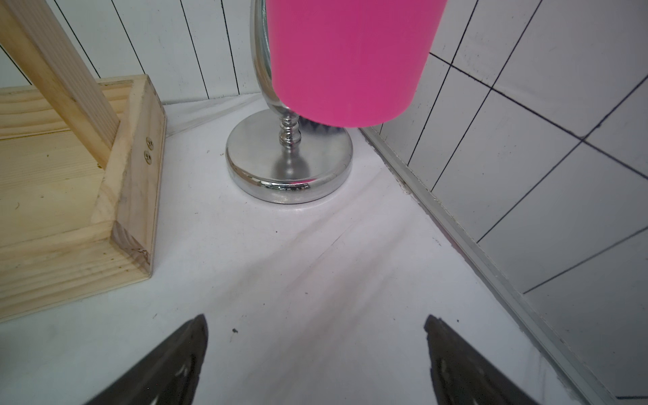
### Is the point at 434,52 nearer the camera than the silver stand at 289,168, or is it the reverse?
The silver stand at 289,168.

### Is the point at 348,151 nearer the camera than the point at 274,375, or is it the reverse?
The point at 274,375.

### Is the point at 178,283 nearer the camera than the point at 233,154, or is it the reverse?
The point at 178,283.

